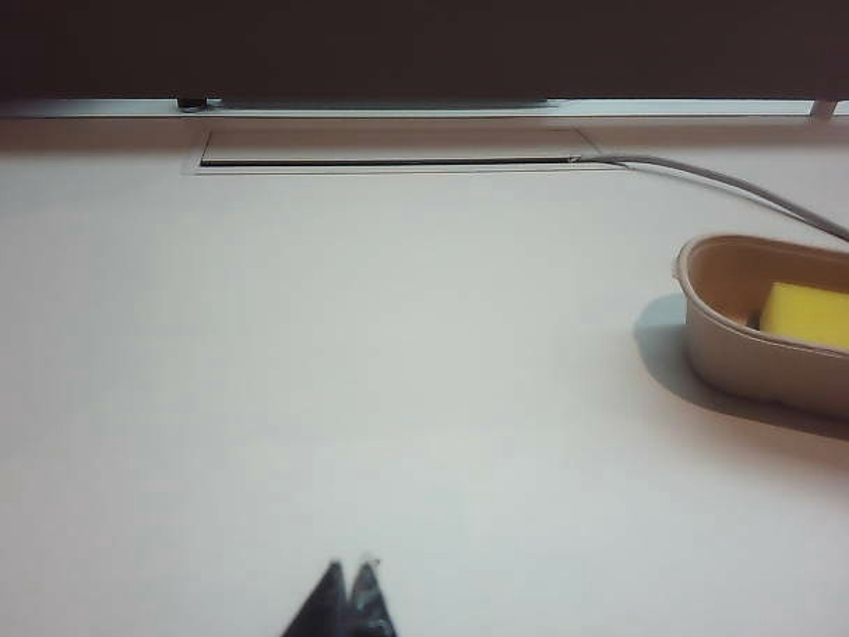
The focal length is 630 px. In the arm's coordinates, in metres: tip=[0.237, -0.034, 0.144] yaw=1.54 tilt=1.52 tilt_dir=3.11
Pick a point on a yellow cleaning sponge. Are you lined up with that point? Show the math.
Yellow cleaning sponge: at (803, 313)
Where the gripper would land if lowered vertically: below the picture
Error right in the picture ~ 0.210 m
Error up in the picture ~ 0.226 m
Picture right, in the arm's axes = (cos(yaw), sin(yaw)) = (cos(1.54), sin(1.54)) = (0.031, 1.000)
Picture up, in the arm's axes = (-sin(yaw), cos(yaw)) = (-1.000, 0.031)
Move = error right * picture right + error up * picture up = 0.210 * (0.031, 1.000) + 0.226 * (-1.000, 0.031) = (-0.219, 0.217) m
Goal = tip + move = (0.237, -0.034) + (-0.219, 0.217) = (0.018, 0.183) m
Distance to move = sqrt((-0.219)**2 + 0.217**2) = 0.308 m
Lined up (within 0.02 m)? 0.308 >= 0.02, so no
